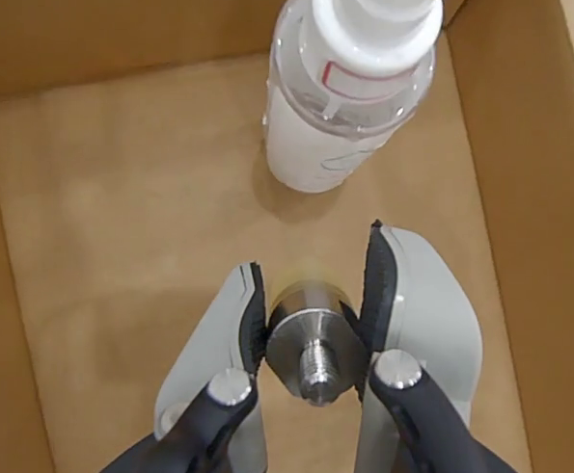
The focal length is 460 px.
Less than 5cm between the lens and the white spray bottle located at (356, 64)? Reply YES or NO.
NO
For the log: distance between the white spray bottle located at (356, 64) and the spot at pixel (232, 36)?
11.8cm
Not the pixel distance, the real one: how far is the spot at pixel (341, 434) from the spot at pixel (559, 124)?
15.4cm
